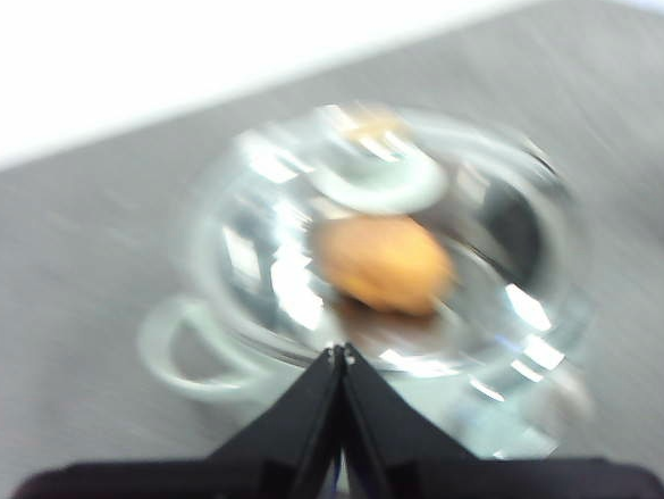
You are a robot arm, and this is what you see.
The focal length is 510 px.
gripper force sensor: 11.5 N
hey which is further back, the point at <86, 315> or the point at <388, 322> point at <86, 315>
Please identify which of the potato located at <385, 264> and the point at <38, 369> is nearest the camera. potato located at <385, 264>
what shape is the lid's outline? It's round, showing as an oval from this angle.
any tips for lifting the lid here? Grip it by the knob on top and lift slowly, since it looks like glass.
The point at <510, 440> vs the point at <135, 218>, which is nearer the lens? point at <510, 440>
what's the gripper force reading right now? The gripper force sensor reads 11.5 N.
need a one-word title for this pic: Cookware
